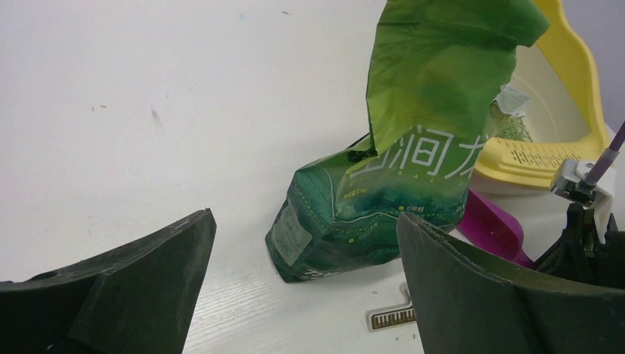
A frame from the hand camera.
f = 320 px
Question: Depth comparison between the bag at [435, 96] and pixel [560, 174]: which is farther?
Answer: The farther one is pixel [560, 174].

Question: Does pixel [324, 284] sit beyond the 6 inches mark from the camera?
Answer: Yes.

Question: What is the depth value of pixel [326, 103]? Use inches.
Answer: I'd estimate 19.9 inches.

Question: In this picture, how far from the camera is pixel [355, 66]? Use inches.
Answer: Pixel [355, 66] sits about 22.3 inches away.

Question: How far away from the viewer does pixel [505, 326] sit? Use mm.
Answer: Its depth is about 63 millimeters.

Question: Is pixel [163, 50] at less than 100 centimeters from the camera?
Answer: Yes.

